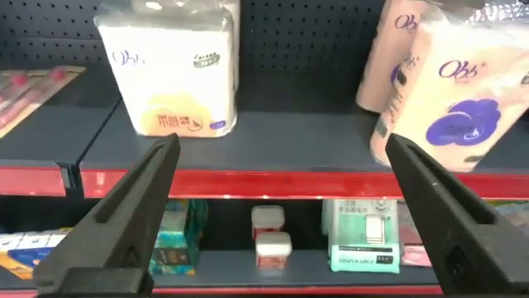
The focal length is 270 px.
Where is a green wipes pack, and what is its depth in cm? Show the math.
Location: (364, 248)
Endpoints: (330, 236), (397, 236)
Apparent size = 397 − 330 = 67 px
True size ≈ 17.4 cm
Depth = focal length × true size ÷ apparent size = 270 × 17.4 ÷ 67 = 70.1 cm
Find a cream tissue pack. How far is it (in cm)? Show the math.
Location: (168, 36)
Endpoints: (111, 68), (235, 68)
Apparent size = 235 − 111 = 124 px
True size ≈ 15.8 cm
Depth = focal length × true size ÷ apparent size = 270 × 15.8 ÷ 124 = 34.4 cm
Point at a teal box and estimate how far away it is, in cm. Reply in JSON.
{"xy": [175, 257], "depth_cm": 58.1}
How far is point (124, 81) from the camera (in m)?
0.36
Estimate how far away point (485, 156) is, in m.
0.39
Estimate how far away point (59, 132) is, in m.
0.40
